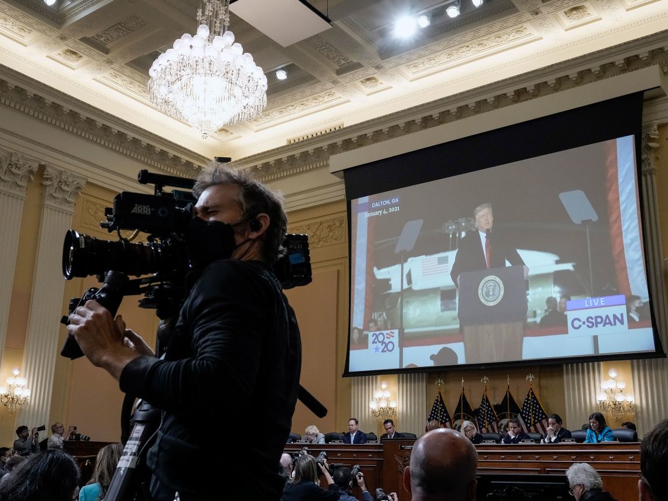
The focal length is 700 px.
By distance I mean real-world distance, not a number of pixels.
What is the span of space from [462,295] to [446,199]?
1.59 m

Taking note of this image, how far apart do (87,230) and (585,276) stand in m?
8.11

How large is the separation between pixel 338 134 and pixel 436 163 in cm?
221

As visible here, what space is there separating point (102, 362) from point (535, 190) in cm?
952

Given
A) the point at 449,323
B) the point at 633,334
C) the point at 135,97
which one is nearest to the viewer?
the point at 633,334

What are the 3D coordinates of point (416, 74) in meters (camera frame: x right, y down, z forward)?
(1.42, -3.04, 12.04)

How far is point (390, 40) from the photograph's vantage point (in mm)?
11181

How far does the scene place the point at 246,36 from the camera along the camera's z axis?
11.4 meters

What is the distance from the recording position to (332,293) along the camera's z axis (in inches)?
491

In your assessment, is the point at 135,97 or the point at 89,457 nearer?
the point at 89,457

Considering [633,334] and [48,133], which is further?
[48,133]

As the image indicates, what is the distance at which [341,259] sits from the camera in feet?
41.2

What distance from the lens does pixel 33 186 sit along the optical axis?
38.1 ft

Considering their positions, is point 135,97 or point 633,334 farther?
point 135,97

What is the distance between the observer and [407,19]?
35.0 ft

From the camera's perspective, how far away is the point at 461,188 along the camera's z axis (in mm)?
10905

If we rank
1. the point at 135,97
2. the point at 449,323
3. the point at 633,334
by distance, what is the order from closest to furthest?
the point at 633,334 < the point at 449,323 < the point at 135,97

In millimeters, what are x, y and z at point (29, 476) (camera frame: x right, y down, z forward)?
(-895, 663, 2074)

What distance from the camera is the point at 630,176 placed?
928 cm

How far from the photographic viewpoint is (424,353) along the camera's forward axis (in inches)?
418

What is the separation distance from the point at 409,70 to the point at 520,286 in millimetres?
4350

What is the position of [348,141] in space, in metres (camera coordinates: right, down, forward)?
(0.27, -1.98, 12.64)

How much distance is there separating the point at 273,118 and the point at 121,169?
9.84ft
